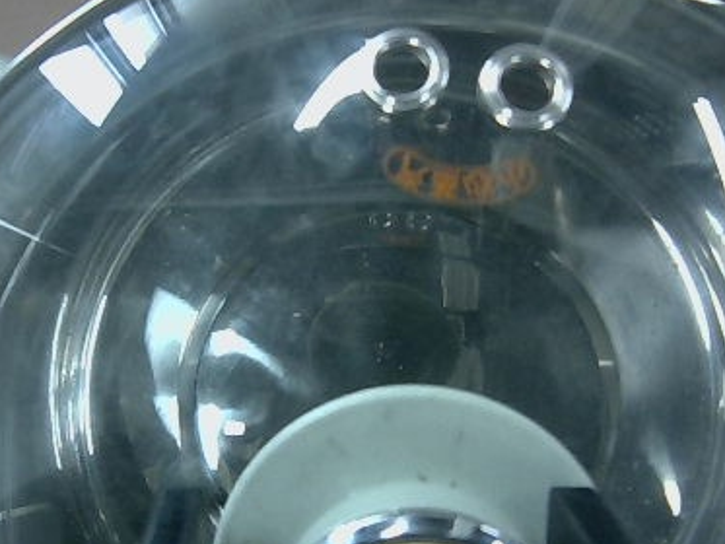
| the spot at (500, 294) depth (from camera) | 7 inches |
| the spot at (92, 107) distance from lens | 7 inches |
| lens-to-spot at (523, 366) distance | 7 inches |
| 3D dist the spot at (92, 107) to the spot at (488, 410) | 4 inches |
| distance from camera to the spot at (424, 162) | 7 inches |
